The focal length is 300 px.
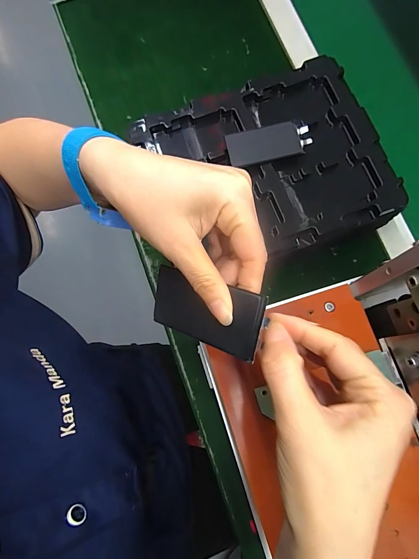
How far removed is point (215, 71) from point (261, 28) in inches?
3.52

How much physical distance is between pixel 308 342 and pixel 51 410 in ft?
0.559

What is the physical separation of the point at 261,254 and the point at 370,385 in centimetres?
9.0

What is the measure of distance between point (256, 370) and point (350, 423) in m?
0.113

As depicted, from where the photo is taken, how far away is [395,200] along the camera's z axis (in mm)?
349

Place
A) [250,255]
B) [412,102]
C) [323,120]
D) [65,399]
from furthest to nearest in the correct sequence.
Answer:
[412,102] → [323,120] → [65,399] → [250,255]

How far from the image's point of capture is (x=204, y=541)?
0.417m

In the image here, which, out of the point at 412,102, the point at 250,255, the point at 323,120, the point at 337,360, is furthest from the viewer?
the point at 412,102

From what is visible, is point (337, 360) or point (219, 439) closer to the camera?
point (337, 360)

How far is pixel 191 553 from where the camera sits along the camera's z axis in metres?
0.419

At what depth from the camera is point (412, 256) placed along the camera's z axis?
183 mm

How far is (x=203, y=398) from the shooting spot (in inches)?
13.31

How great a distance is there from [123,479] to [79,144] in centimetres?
23.4

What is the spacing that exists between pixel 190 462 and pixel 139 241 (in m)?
0.421

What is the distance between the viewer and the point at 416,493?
21.1 centimetres

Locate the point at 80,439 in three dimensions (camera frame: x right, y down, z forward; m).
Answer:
(-0.089, 0.112, 0.195)

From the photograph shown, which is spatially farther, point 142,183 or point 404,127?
point 404,127

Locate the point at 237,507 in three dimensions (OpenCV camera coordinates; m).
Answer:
(0.031, 0.255, 0.302)

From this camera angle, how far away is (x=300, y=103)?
39.7cm

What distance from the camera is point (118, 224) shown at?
22.9 centimetres

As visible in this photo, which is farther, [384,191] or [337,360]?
[384,191]

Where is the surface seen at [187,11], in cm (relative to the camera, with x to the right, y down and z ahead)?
(-3.2, -39.4, 49.8)

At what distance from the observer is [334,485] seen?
0.117 m
